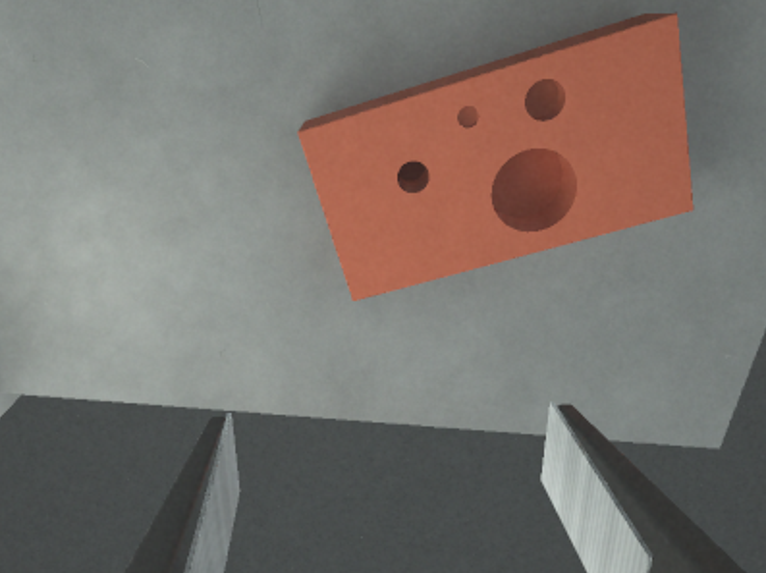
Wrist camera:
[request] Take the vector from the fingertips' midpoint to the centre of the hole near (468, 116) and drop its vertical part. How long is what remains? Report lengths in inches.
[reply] 2.0 inches
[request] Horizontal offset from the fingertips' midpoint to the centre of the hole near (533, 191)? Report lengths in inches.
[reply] 2.8 inches
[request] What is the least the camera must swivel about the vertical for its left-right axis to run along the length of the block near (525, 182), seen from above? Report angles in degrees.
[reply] 16°
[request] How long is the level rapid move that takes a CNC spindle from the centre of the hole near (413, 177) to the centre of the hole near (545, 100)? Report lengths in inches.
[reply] 2.6 inches
